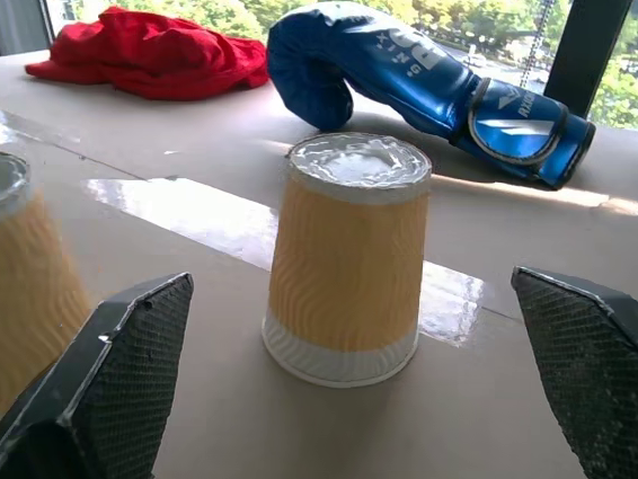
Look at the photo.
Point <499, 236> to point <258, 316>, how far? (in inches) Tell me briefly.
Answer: Somewhere around 6.6 in.
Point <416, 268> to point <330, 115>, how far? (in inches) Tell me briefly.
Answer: Somewhere around 10.1 in.
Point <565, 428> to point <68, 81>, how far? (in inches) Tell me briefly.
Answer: Somewhere around 23.6 in.
